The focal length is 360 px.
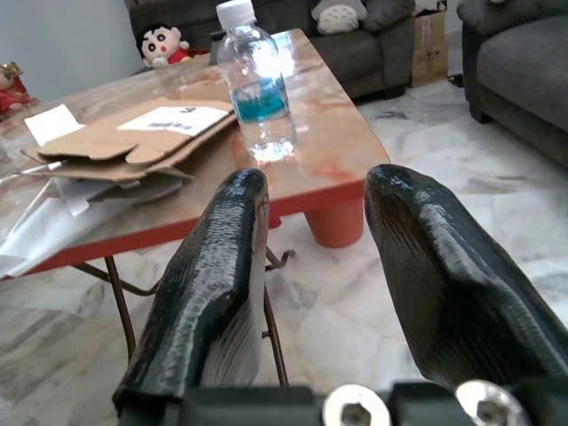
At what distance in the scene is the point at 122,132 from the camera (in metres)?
0.37

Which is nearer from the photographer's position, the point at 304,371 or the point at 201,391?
the point at 201,391

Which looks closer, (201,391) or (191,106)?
(201,391)

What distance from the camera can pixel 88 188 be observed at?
0.995 ft

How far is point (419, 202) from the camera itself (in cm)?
6.7

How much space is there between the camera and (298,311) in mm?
1090

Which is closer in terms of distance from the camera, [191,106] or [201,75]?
[191,106]

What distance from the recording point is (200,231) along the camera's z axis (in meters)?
0.06

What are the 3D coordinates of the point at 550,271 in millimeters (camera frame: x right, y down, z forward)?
(741, 171, 981)

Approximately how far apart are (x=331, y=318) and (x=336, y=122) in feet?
2.55

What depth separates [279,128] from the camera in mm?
314

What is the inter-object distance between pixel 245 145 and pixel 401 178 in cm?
28.7

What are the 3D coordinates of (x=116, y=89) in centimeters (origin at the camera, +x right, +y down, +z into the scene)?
(-41.3, -30.2, 91.1)

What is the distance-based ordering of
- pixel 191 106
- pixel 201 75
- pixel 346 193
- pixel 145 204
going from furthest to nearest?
pixel 201 75 → pixel 191 106 → pixel 145 204 → pixel 346 193

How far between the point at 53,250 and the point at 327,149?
248 mm

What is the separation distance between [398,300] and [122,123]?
1.299ft

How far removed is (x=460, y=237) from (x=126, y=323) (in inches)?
38.15

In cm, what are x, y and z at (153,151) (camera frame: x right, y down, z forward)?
(-11.1, -5.0, 31.4)

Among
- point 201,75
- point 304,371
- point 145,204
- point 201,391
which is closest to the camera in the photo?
point 201,391

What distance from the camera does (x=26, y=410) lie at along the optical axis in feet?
3.43

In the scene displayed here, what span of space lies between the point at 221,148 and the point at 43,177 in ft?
0.81

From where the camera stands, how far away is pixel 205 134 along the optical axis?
1.207ft

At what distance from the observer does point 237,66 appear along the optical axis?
29.3 centimetres
